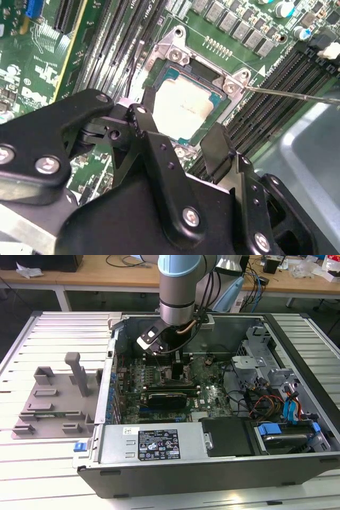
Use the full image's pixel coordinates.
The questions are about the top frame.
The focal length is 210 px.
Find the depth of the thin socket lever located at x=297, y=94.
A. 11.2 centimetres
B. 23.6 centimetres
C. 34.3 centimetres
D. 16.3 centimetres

A.

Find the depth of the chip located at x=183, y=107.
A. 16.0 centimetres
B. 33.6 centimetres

A.

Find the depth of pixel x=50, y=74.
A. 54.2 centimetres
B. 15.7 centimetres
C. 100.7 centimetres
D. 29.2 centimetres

B.

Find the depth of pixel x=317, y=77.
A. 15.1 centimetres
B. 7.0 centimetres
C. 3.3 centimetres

A.

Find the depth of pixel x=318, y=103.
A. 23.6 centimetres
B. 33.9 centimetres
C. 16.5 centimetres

C.

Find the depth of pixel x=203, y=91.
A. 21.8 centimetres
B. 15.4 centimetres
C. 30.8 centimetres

B.

